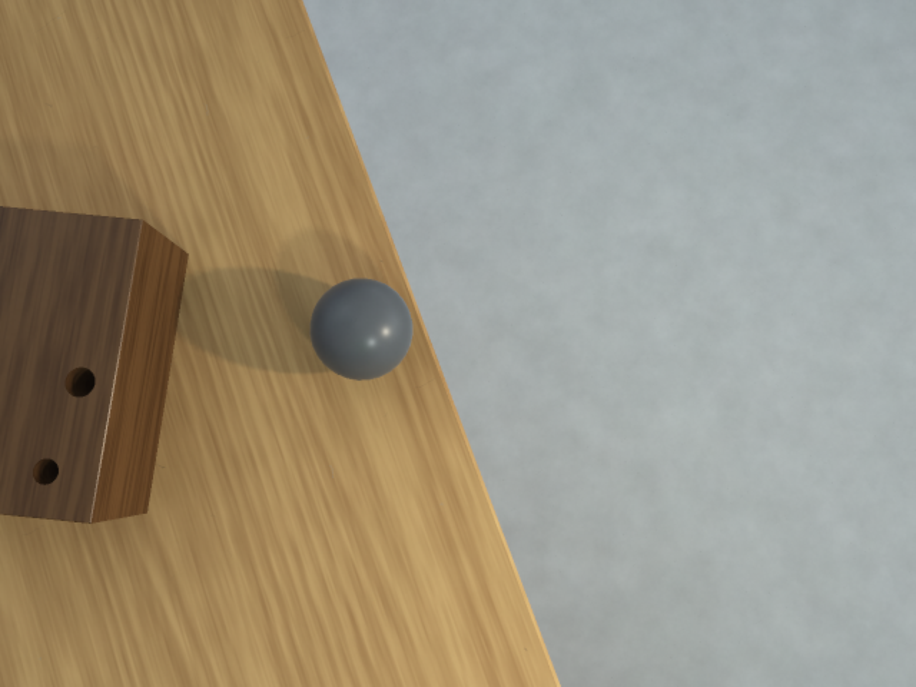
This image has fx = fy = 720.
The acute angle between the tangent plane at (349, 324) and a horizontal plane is 7°.
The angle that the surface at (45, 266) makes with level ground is 0°.
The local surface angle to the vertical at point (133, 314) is 1°.
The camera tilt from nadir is 9°.
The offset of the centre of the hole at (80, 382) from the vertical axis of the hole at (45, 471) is 4 centimeters.
